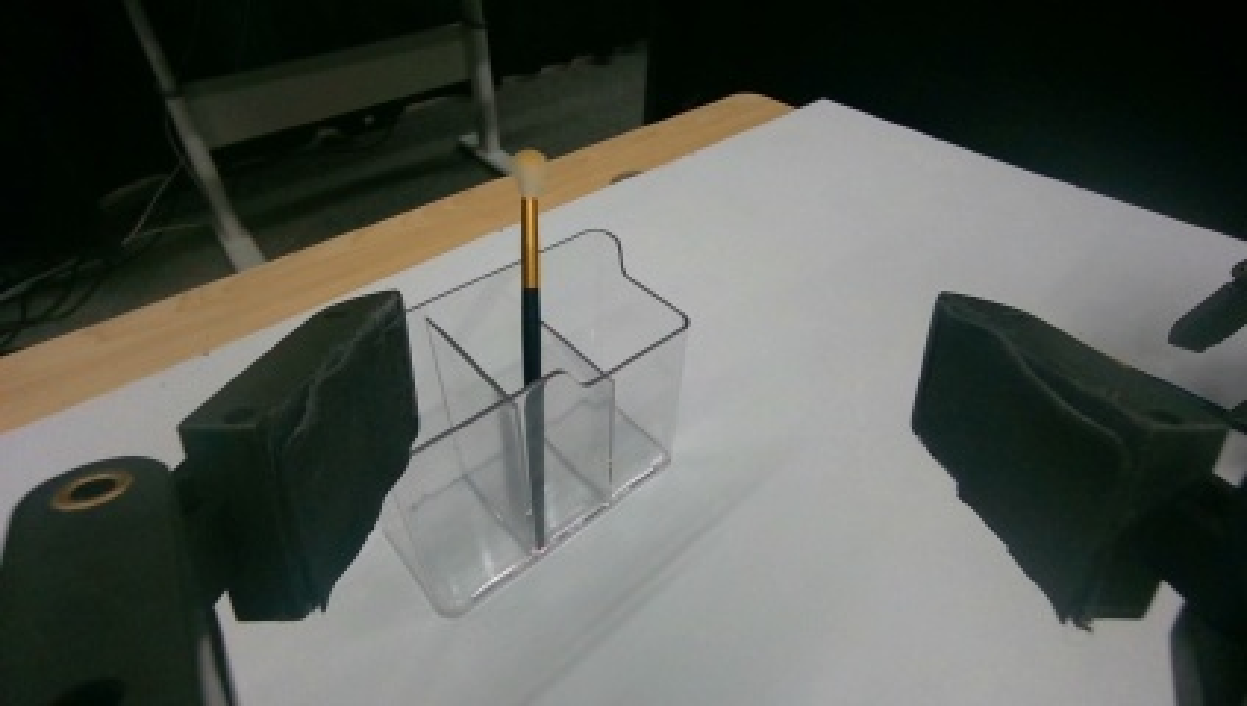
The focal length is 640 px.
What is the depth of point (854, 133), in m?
0.59
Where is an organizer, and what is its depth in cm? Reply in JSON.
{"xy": [586, 422], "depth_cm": 23.7}
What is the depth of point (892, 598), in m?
0.26
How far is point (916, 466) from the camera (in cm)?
31.2
